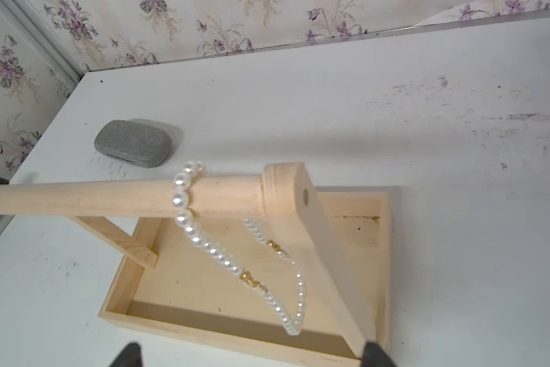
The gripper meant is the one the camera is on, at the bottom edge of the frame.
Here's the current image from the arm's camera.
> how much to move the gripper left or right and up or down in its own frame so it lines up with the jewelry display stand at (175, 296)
8.1 centimetres left and 24.7 centimetres down
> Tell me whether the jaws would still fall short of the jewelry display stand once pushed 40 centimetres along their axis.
Nope
